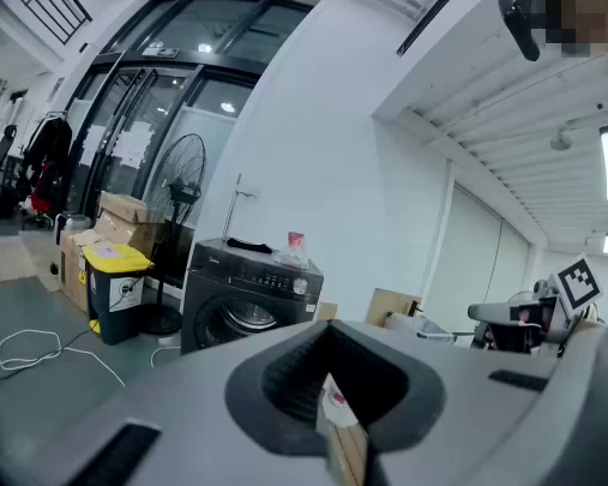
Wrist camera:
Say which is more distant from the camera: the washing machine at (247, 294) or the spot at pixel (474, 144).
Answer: the spot at pixel (474, 144)
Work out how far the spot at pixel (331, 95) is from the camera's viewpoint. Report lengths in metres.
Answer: about 1.45 metres
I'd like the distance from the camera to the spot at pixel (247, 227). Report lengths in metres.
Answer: about 1.46 metres
